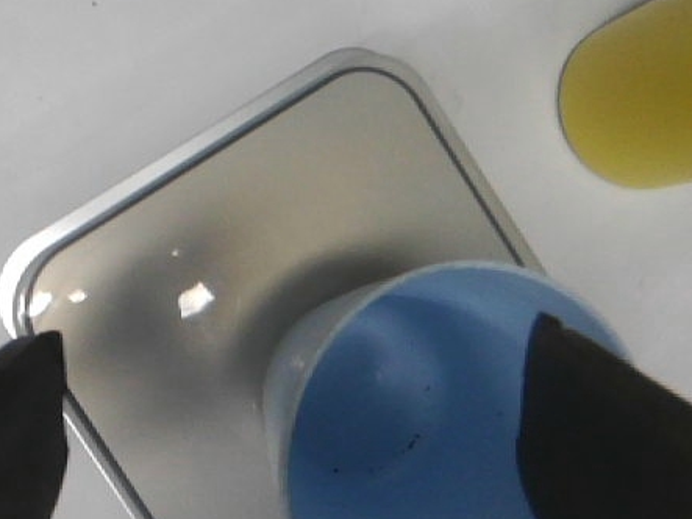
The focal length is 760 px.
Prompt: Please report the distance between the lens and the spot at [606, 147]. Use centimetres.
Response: 26.6

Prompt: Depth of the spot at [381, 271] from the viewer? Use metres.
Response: 0.227

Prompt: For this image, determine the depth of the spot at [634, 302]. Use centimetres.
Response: 28.8

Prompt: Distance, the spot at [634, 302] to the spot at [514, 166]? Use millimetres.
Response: 66

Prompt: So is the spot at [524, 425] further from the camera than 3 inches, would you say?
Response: Yes.

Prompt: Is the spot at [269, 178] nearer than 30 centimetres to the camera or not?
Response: Yes.

